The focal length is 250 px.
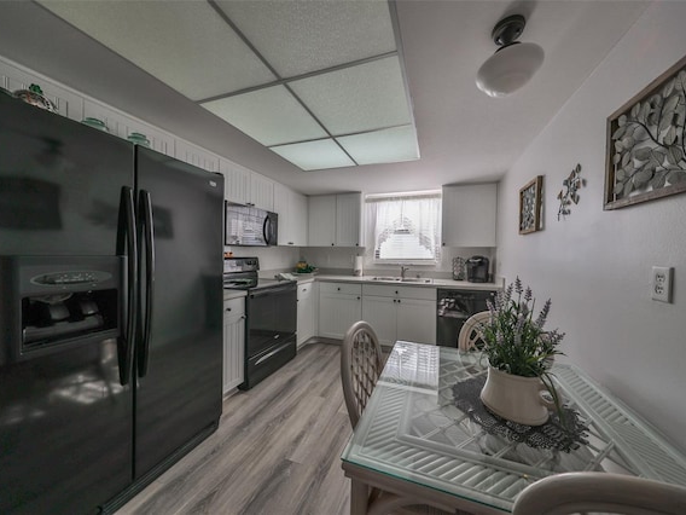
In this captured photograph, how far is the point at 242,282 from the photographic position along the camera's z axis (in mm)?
2616

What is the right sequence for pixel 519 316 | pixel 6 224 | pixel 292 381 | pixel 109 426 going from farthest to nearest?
pixel 292 381, pixel 109 426, pixel 6 224, pixel 519 316

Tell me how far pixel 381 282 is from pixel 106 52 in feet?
9.17

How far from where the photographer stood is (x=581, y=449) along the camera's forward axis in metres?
0.63

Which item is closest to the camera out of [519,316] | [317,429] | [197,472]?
[519,316]

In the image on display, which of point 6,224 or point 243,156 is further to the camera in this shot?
point 243,156

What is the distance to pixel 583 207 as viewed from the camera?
1.16m

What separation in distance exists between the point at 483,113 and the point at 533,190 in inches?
27.7

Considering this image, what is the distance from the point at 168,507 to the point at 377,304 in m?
2.38

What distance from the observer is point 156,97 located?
157 cm

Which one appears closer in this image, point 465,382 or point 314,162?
point 465,382

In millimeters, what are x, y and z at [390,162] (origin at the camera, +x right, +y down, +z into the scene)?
(494, -948, 2479)

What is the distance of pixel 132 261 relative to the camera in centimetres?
121

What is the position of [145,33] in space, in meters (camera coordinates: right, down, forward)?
(-0.81, -0.94, 1.11)

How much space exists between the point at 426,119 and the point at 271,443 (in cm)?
236

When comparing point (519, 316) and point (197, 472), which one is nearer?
point (519, 316)

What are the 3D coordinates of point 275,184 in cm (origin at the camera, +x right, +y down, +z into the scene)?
(-82, -93, 324)

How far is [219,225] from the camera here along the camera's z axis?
171cm

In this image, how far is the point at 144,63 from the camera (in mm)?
1278

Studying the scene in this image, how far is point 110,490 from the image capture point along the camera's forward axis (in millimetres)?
1216

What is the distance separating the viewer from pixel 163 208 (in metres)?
1.37

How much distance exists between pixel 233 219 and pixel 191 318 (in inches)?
50.6

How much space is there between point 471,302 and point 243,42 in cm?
290
